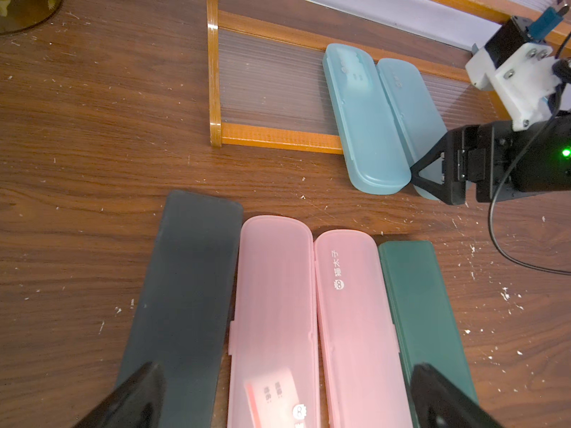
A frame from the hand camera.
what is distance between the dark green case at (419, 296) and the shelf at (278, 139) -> 22.4 cm
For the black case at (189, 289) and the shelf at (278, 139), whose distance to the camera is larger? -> The shelf
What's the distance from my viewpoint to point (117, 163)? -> 25.2 cm
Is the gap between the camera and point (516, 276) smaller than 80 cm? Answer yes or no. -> Yes
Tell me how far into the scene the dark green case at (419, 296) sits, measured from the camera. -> 24.5 cm
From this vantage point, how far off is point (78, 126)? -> 25.7 cm
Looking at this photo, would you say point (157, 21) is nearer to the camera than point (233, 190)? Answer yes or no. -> No
